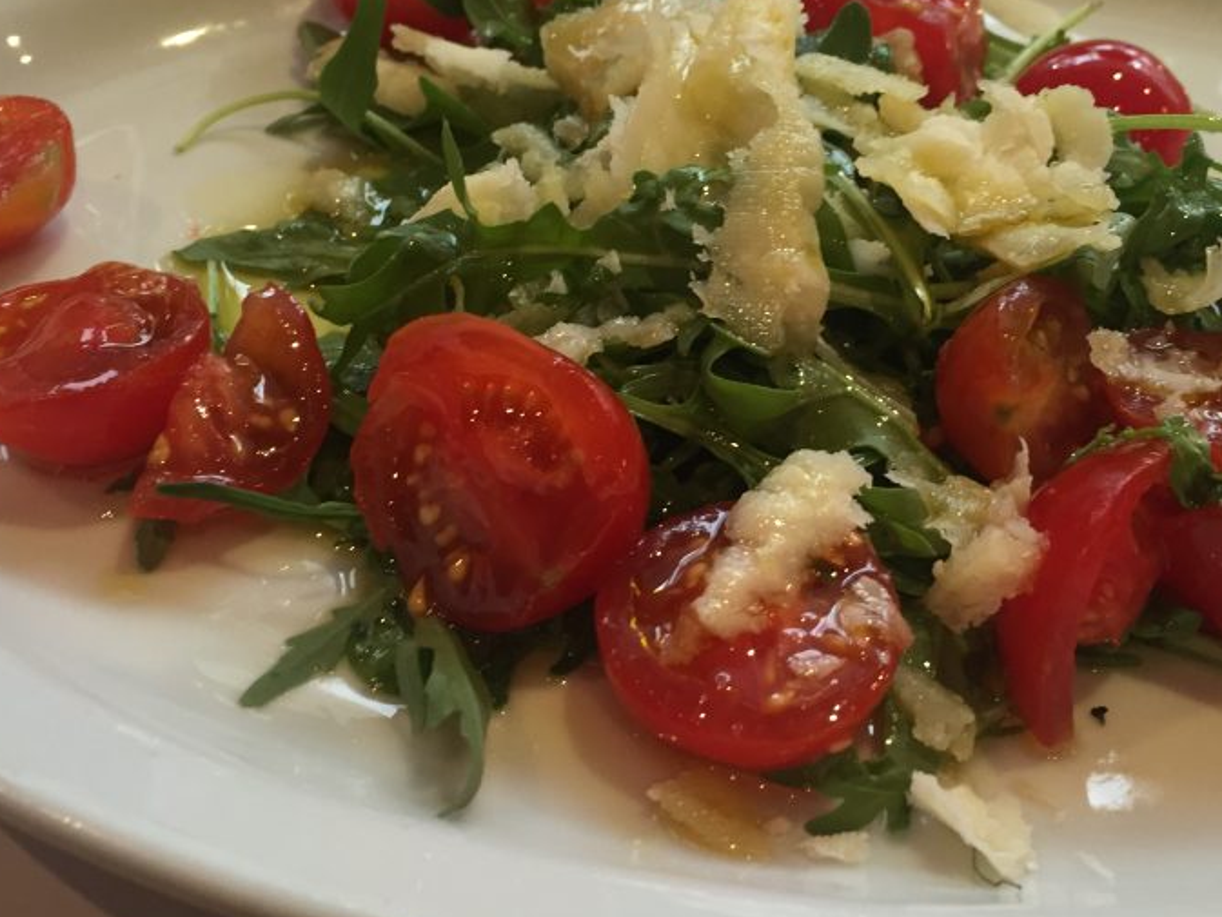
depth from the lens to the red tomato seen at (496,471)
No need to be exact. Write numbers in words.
twenty-two centimetres

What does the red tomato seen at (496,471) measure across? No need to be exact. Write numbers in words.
three centimetres

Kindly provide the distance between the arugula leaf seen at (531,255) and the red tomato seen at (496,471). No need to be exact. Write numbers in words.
three centimetres

